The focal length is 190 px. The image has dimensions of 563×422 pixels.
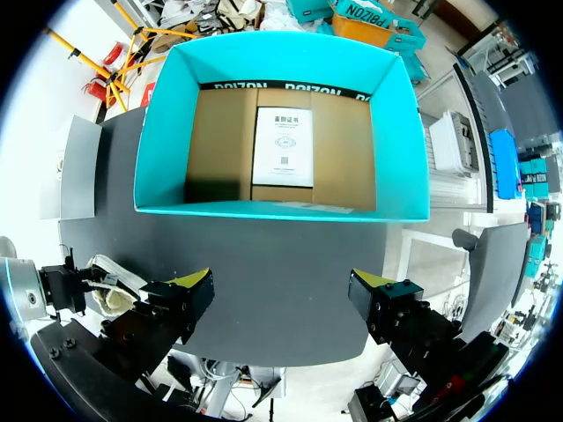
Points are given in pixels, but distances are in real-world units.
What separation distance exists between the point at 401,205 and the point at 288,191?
0.204 m

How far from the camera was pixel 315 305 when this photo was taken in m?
0.355

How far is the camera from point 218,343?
35.8cm

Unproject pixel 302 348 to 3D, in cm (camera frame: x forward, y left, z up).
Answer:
(35.9, -5.1, -33.3)

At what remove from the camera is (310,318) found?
14.02 inches

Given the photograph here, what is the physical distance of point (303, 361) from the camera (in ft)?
1.185

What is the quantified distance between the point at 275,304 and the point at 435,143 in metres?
1.488

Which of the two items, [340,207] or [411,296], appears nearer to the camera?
[411,296]

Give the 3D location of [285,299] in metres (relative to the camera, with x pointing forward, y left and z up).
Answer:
(0.354, -0.007, -0.182)

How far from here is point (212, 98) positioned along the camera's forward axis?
333 millimetres

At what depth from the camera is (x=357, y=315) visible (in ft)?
1.169

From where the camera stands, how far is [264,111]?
0.338 meters

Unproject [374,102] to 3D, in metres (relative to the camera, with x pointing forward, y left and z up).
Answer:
(0.312, -0.197, 0.230)

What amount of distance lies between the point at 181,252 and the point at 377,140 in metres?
0.472

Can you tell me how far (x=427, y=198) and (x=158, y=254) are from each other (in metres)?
0.517

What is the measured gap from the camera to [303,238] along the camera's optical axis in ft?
1.150

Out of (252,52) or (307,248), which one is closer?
(252,52)

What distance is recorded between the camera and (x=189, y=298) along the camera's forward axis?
7.9 centimetres

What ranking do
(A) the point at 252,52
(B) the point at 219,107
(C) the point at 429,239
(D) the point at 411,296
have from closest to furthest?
1. (D) the point at 411,296
2. (A) the point at 252,52
3. (B) the point at 219,107
4. (C) the point at 429,239

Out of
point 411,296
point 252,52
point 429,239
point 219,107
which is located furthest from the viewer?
point 429,239

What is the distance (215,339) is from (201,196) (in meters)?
0.347

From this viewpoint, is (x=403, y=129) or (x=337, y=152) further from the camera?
(x=337, y=152)

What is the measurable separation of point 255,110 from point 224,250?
290 mm
